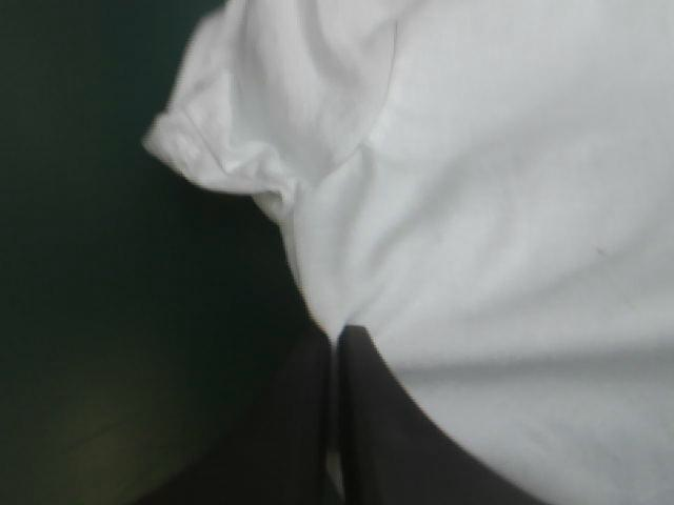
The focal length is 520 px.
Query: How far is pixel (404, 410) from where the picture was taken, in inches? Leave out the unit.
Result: 3.2
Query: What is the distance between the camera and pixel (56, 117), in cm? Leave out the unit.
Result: 23.6
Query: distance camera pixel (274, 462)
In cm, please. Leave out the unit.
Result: 6.7
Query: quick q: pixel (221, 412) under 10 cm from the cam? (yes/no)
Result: No
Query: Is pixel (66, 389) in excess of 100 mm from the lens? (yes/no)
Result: Yes
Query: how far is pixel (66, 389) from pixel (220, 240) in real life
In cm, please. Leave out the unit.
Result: 8.9
